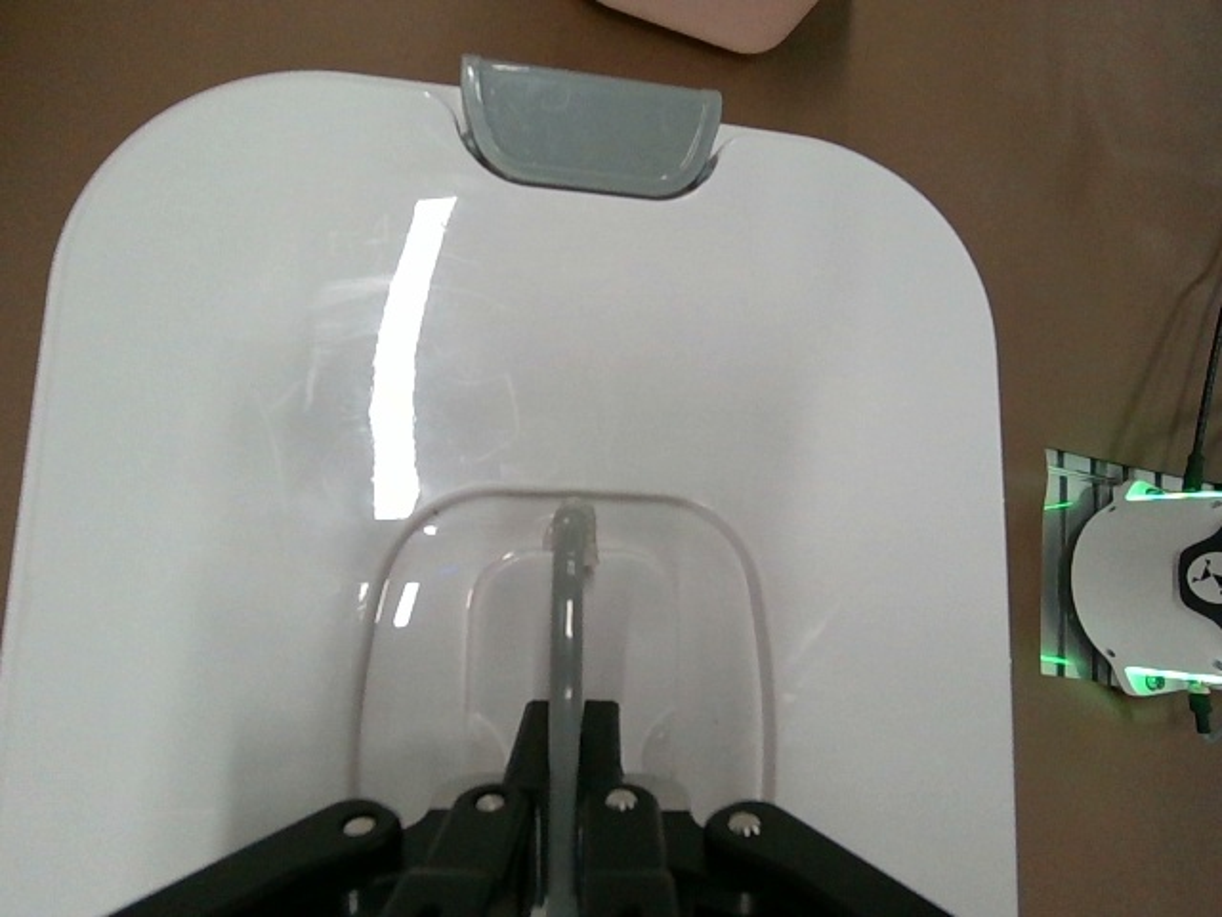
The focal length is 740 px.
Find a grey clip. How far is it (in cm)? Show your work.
Location: (558, 128)
Endpoints: (466, 115), (710, 150)
Size in the image = sqrt((710 - 466)^2 + (150 - 115)^2) = 246 px
Actual size: about 6.0 cm
Depth = focal length * actual size / size in the image = 740 * 6.0 / 246 = 18.0 cm
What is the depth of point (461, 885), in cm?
9.0
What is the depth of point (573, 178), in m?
0.182
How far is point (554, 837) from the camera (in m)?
0.127
